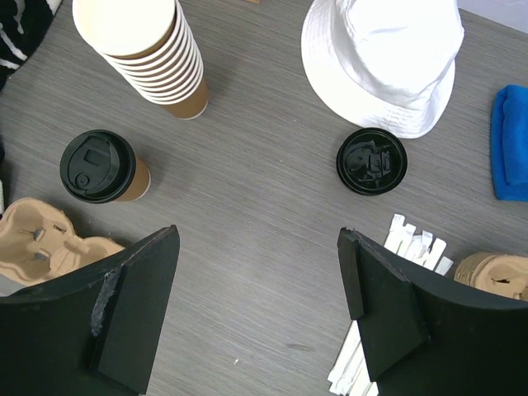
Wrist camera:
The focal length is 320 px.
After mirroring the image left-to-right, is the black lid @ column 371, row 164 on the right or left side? Left
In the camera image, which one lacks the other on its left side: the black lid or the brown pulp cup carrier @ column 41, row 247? The brown pulp cup carrier
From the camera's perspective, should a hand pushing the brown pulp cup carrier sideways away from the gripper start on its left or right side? Right
